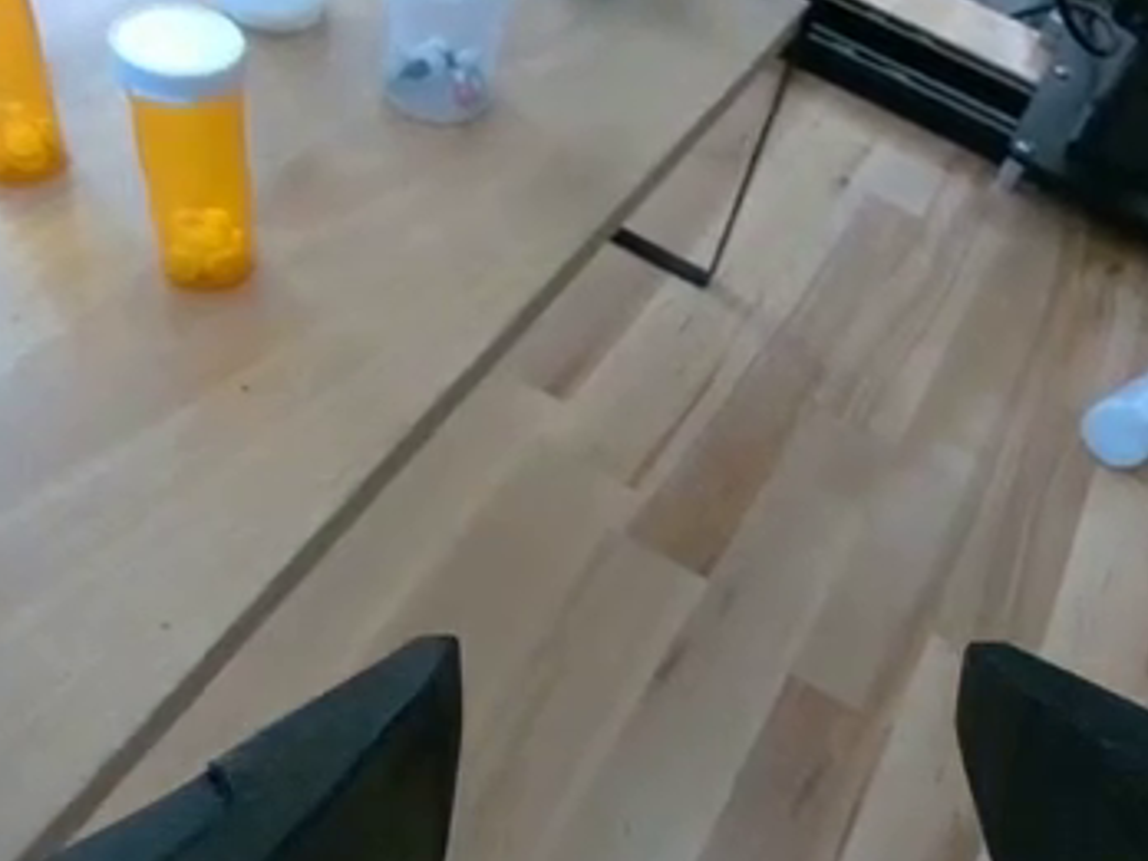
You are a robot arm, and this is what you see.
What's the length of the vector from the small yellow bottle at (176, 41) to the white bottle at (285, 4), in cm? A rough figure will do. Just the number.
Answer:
12
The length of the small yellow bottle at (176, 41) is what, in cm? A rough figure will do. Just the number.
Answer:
6
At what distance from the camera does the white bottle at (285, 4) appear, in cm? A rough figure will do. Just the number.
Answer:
32
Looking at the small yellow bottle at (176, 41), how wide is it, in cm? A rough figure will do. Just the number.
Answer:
2
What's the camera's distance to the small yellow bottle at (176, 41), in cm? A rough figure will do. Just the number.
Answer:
22
